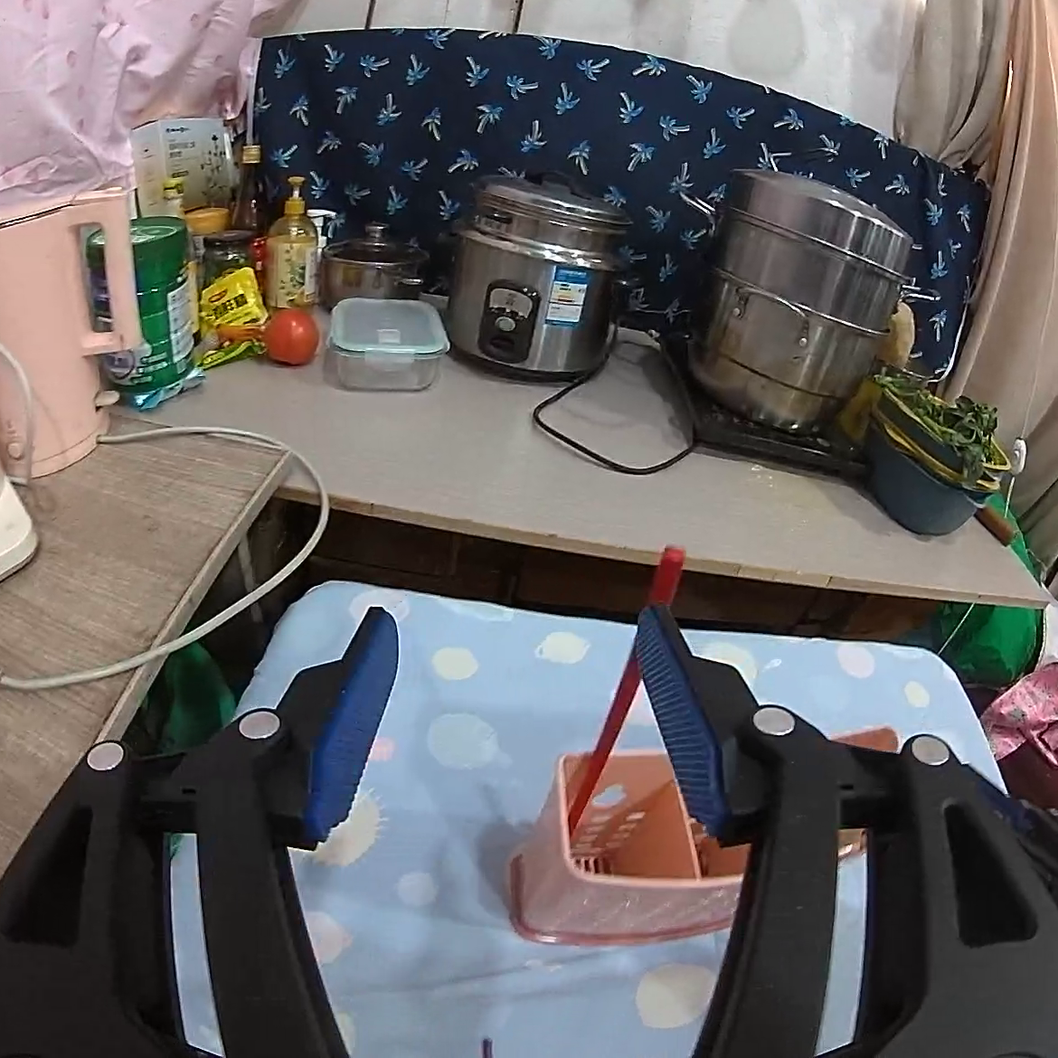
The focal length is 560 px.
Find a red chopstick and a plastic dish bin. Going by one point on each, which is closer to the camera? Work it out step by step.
Red chopstick: pixel (605, 745), depth ≈ 20.5 cm
Plastic dish bin: pixel (384, 341), depth ≈ 64.3 cm
Depths: 20.5 < 64.3
Answer: red chopstick
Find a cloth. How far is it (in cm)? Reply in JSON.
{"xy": [420, 917], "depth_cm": 23.9}
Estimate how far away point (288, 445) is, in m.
0.548
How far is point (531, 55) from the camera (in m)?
0.739
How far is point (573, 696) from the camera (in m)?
0.397
